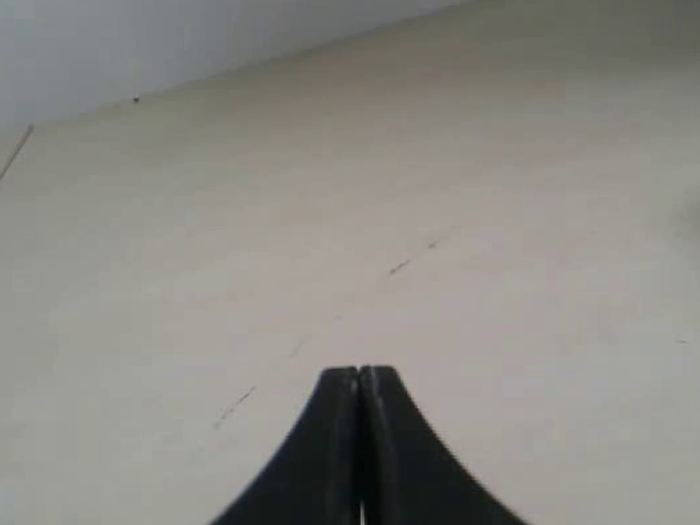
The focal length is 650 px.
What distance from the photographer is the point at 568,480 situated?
26.6 cm

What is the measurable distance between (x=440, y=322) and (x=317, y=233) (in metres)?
0.12

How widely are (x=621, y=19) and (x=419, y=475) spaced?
54.6cm

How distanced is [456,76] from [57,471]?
400mm

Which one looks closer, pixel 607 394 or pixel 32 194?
pixel 607 394

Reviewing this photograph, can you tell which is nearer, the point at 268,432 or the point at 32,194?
the point at 268,432

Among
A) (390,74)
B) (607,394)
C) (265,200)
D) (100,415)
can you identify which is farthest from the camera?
(390,74)

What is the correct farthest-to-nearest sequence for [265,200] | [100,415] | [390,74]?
[390,74] > [265,200] > [100,415]

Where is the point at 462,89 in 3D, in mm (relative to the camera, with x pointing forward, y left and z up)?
(514, -89, 137)

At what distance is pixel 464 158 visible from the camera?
0.44 meters

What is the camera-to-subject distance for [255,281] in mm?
406

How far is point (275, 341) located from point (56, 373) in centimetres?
13.6

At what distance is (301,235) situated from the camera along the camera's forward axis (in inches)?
16.88

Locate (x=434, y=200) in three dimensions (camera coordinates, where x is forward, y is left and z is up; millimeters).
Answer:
(419, -54, 40)

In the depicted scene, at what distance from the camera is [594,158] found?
409 millimetres

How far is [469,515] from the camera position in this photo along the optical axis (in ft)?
0.24

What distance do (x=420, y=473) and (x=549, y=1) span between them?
0.59 metres

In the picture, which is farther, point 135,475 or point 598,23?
point 598,23

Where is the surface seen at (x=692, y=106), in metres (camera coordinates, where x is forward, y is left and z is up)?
(0.422, -0.221, 0.101)

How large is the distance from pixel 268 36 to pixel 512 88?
0.850 ft

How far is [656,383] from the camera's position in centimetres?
28.7

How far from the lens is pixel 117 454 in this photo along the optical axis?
1.100ft

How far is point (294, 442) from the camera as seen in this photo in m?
0.09
